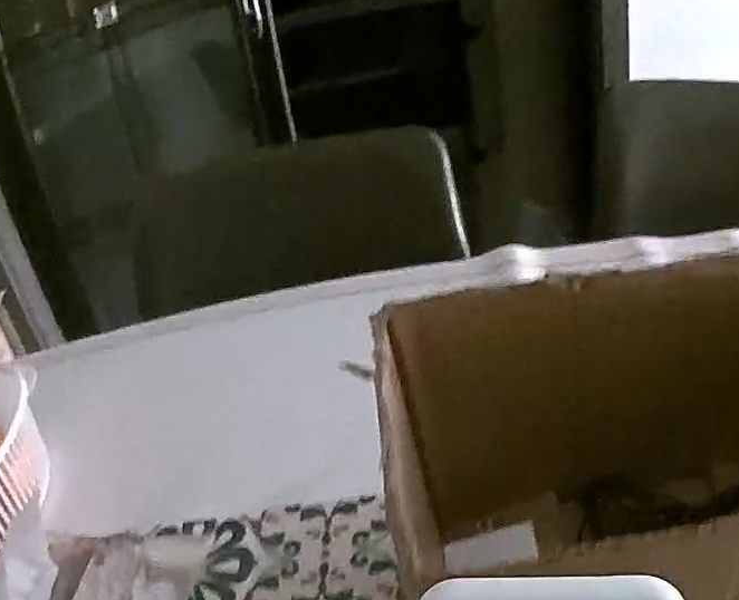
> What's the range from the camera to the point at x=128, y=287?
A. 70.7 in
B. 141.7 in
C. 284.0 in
A.
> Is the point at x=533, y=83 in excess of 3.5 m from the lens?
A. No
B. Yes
A.
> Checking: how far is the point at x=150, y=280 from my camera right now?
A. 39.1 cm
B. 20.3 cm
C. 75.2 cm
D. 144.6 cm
C.
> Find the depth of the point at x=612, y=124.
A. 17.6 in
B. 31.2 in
B.
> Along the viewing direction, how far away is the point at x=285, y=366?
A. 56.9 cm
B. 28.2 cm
A.
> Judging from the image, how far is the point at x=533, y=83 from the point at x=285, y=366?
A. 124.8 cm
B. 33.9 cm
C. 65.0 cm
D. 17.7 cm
A.
